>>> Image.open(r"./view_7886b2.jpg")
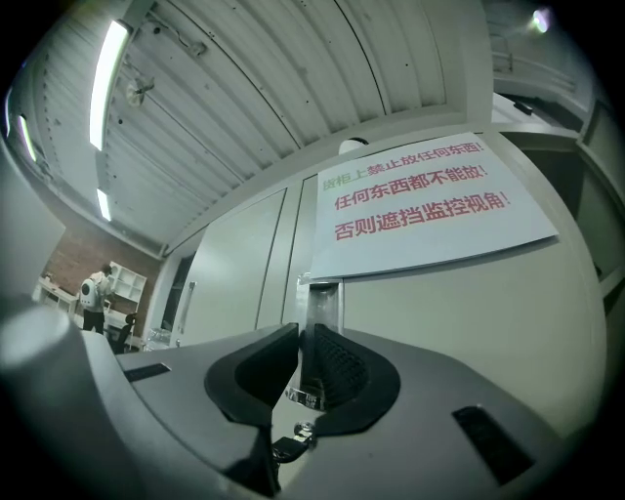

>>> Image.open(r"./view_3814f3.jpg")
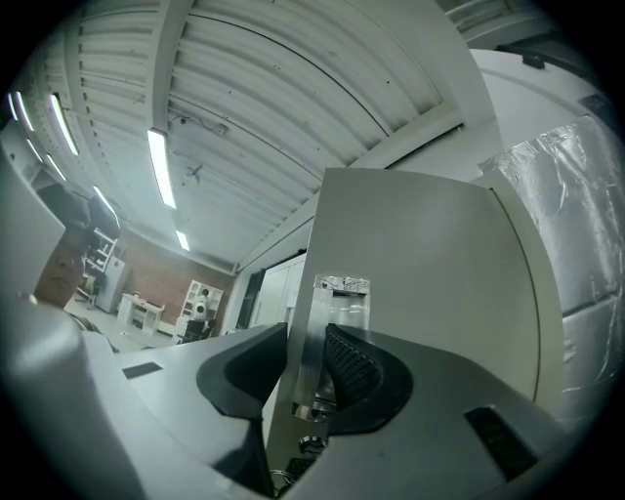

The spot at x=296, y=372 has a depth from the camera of 0.092m.
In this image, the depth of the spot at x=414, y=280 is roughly 0.104m.
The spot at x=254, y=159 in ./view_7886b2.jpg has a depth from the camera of 1.206m.
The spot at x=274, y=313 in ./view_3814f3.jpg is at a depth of 0.519m.
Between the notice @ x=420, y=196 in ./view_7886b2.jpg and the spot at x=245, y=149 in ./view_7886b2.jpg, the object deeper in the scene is the spot at x=245, y=149 in ./view_7886b2.jpg.
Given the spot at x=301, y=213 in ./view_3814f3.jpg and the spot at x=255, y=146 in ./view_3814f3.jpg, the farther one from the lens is the spot at x=301, y=213 in ./view_3814f3.jpg.
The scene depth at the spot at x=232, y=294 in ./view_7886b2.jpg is 0.174m.
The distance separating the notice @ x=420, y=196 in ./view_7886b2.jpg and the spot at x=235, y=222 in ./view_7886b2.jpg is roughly 0.294m.
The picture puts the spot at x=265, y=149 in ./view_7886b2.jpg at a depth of 1.121m.
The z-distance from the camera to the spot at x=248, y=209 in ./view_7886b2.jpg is 0.262m.
